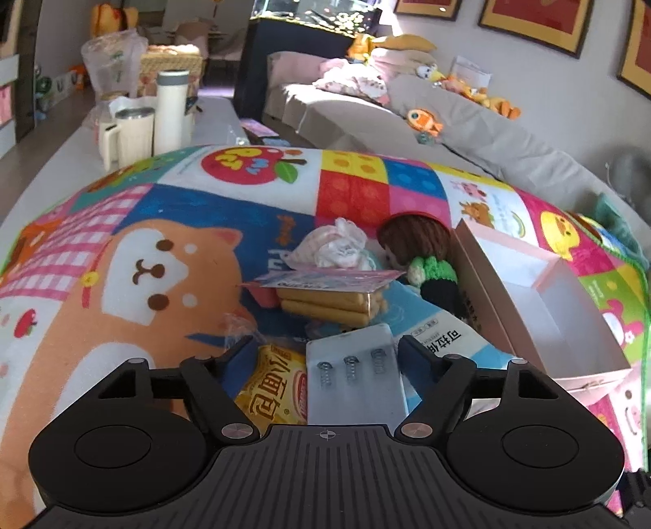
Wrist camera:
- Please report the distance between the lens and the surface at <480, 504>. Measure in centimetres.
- It's roughly 3.5 centimetres from the lens.
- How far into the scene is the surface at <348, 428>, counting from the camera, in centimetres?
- Looks like 6.1 centimetres.
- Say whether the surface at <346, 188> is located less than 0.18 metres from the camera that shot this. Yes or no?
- no
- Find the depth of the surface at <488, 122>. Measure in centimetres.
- Around 115.0 centimetres.
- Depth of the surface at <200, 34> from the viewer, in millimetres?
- Looks like 2535 millimetres.
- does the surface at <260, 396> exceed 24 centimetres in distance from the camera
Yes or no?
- no
